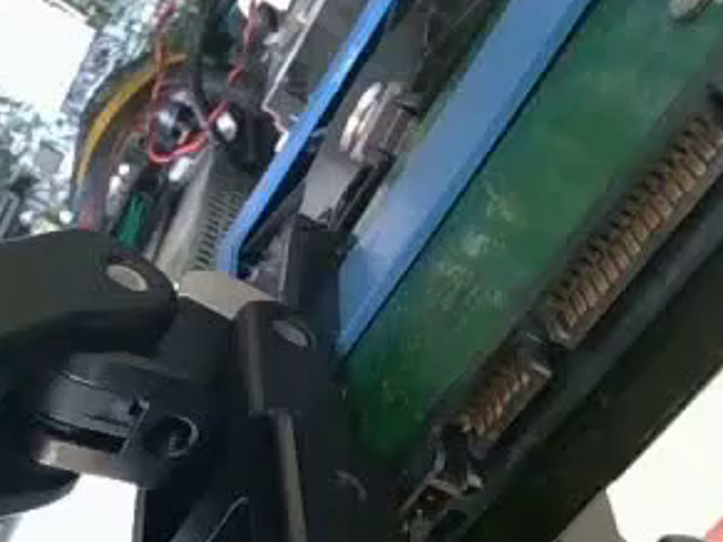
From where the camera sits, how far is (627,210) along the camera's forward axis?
103 mm

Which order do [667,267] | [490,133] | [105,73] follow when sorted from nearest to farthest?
1. [667,267]
2. [490,133]
3. [105,73]

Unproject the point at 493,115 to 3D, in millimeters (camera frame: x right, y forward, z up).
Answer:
(17, 130, 20)

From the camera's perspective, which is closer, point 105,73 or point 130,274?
point 130,274

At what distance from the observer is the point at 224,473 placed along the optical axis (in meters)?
0.102

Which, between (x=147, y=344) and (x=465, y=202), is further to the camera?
(x=465, y=202)

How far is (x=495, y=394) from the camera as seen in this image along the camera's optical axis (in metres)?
0.112

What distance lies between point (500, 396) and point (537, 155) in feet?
0.098

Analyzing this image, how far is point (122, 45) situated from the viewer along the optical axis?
1.360 feet

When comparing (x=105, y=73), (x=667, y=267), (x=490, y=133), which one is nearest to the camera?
(x=667, y=267)

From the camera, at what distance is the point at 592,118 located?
11.3 centimetres

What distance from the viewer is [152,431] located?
4.41 inches

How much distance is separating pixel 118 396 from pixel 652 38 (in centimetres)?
7.0

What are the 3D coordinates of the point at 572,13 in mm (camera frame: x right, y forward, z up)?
(26, 122, 31)

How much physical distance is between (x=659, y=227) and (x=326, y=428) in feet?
0.130

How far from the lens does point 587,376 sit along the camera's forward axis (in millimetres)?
106

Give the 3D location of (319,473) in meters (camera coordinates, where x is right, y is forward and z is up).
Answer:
(-0.004, 0.090, -0.019)

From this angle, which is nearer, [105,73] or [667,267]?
[667,267]

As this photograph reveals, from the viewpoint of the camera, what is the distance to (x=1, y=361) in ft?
0.301

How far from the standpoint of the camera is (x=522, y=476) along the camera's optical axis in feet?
0.367

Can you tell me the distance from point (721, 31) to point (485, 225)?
0.037 m

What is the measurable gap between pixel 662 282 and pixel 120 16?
1.147ft
